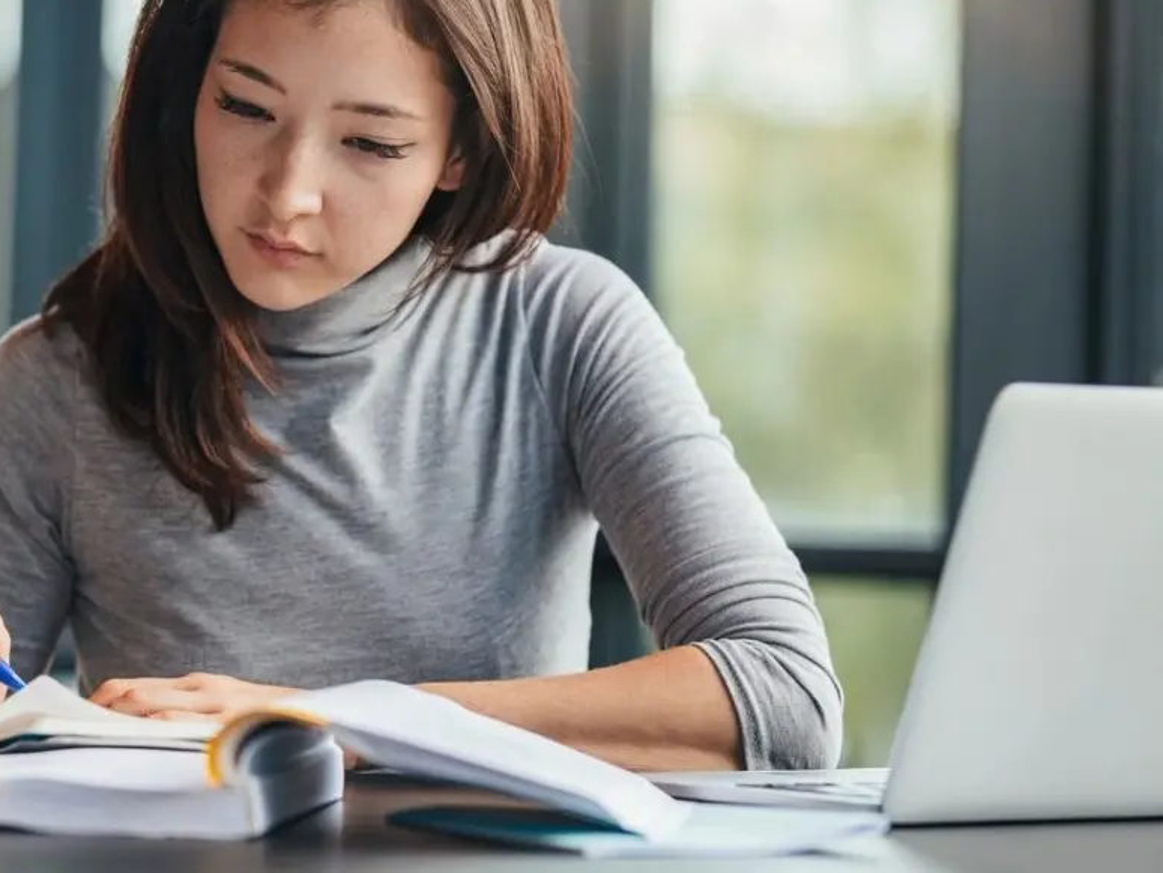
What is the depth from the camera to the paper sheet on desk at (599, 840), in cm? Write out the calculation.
Edges: (393, 824), (887, 824)
Actual size across the line of sight ≈ 18.8 cm
Size in the image = 887 − 393 = 494 px
Focal length ≈ 3280 px
Depth = focal length × actual size ÷ size in the image = 3280 × 18.8 ÷ 494 = 124.8 cm
